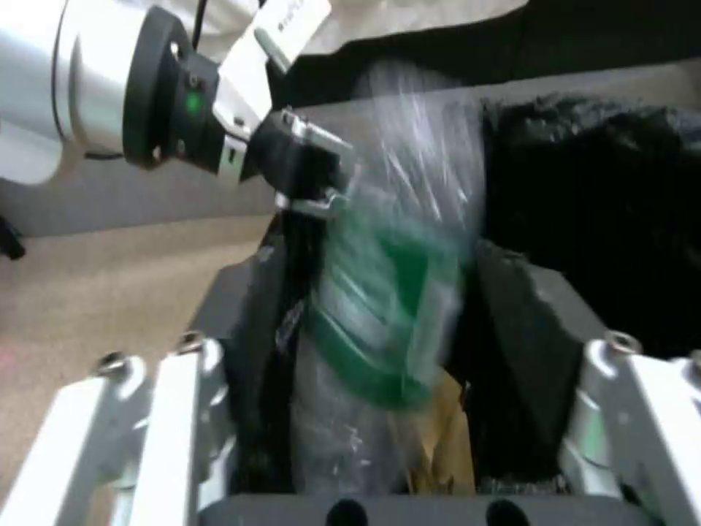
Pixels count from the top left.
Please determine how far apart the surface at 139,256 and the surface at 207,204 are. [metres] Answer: 0.149 metres
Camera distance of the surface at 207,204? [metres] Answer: 0.722 metres or so.
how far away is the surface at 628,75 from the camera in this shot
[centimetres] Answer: The surface at 628,75 sits about 69.6 centimetres away.
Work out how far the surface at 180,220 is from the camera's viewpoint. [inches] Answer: I'd estimate 28.9 inches.
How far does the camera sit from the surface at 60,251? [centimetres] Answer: Somewhere near 70.4 centimetres.
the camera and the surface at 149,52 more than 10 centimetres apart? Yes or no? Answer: yes
